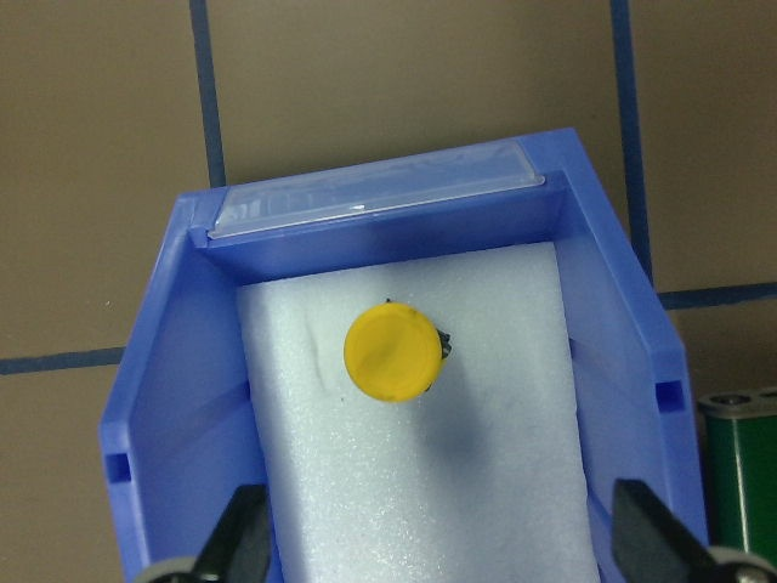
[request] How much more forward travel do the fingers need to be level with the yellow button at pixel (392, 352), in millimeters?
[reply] 60 millimeters.
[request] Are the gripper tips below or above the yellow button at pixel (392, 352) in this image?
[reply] Below.
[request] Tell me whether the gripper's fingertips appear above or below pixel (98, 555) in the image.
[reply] Above.
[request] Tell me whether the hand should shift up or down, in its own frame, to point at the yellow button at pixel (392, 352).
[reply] Up.
